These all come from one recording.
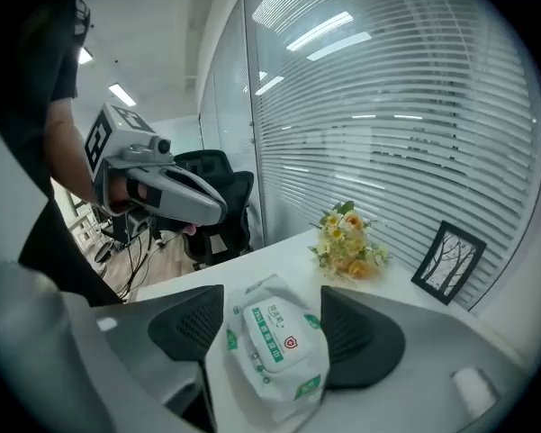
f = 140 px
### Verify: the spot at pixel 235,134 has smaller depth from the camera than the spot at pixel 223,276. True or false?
false

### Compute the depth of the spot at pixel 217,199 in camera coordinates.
13.8 cm

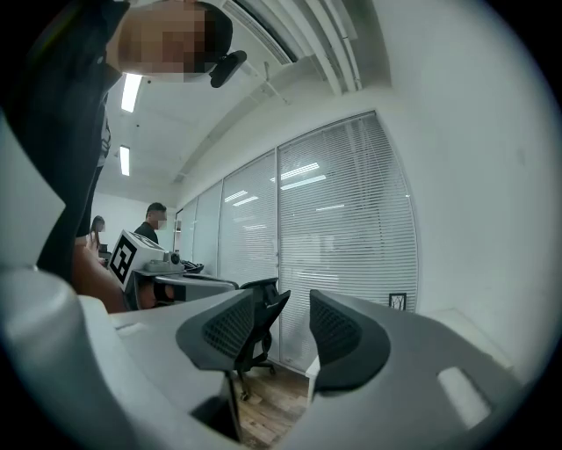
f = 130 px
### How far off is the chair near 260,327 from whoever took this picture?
81.3 cm

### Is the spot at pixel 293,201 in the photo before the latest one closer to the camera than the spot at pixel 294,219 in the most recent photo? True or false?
true

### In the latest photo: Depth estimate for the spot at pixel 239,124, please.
214.3 cm

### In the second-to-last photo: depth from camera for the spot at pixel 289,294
20.8 cm

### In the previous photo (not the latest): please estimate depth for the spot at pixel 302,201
64.1 cm

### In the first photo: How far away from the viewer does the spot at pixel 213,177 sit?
56.5 cm

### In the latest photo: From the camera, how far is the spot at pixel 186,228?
311.8 cm

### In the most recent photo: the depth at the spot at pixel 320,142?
117.6 cm

